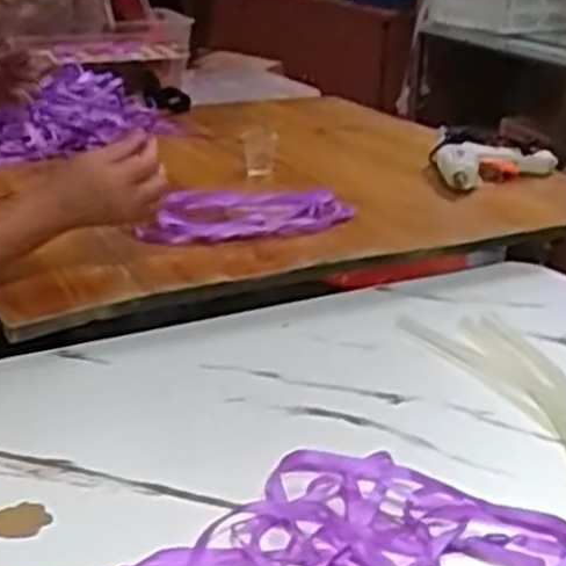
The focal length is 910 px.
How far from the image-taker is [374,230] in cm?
112.0

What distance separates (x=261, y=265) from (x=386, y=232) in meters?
0.203

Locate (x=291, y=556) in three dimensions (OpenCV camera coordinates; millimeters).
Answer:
(6, 178, 586)

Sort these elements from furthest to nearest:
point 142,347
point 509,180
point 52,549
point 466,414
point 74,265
point 509,180 → point 74,265 → point 142,347 → point 466,414 → point 52,549

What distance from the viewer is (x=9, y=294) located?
3.036ft

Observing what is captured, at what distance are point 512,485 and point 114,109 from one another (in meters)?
1.029

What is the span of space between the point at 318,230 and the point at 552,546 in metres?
0.572

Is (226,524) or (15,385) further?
(15,385)

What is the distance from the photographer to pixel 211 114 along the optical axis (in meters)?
1.677

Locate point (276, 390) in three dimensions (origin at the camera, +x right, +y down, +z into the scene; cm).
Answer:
(-0.6, 9.5, 80.9)

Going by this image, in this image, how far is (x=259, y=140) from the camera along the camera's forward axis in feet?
4.333

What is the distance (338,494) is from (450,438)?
130 millimetres

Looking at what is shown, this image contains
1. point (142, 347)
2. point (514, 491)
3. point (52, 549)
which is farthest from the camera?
point (142, 347)

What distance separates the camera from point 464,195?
123.6 cm

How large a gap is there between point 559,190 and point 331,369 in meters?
0.572

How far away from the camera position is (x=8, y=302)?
92.9 centimetres

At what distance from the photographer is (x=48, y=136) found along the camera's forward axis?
141.3 cm

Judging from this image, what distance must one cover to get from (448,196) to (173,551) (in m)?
0.813

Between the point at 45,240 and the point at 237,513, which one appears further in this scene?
the point at 45,240

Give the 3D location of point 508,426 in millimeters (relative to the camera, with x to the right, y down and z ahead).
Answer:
(189, 120, 761)

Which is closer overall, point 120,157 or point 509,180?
point 120,157

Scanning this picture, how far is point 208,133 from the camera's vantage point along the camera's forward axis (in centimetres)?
159.4

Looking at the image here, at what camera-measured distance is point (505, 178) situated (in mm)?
1257
